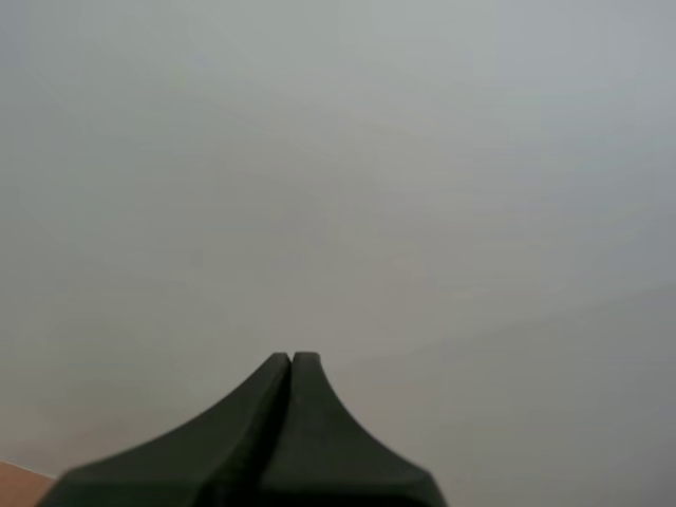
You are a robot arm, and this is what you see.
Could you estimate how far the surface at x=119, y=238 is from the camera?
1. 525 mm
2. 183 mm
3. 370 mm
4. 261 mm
3
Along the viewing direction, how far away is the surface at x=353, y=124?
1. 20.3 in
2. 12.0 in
2
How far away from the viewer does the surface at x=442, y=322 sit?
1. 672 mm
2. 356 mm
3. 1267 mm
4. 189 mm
2
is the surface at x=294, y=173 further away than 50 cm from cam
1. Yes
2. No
2
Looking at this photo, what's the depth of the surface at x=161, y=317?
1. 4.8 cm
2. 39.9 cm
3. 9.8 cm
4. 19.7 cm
2
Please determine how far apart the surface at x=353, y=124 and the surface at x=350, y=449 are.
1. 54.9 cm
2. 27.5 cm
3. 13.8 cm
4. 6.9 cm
2
